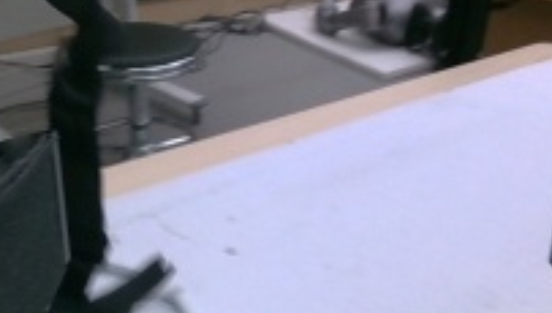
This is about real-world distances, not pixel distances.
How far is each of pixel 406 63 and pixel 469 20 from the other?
3.084 ft

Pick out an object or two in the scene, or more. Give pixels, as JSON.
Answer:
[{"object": "strap", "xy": [69, 80]}]

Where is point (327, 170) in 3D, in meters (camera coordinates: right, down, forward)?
(0.039, 0.010, 0.452)

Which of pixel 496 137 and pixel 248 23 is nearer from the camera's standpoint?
pixel 496 137

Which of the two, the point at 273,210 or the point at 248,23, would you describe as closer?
the point at 273,210

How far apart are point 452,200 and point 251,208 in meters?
0.142

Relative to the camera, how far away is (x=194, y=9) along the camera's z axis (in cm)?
298.3

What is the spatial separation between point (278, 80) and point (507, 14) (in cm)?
88.6

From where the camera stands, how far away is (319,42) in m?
2.697

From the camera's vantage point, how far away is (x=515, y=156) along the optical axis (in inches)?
18.99

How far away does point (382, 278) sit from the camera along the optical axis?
34.6 cm

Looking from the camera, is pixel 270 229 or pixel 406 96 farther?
pixel 406 96

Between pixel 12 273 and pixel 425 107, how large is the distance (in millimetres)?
517

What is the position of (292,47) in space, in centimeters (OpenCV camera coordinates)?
(7.2, -50.6, 273.2)

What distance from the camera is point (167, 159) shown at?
0.486m

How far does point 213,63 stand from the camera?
2.508 m

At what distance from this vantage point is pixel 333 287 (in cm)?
33.8

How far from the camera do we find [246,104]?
216.3 centimetres
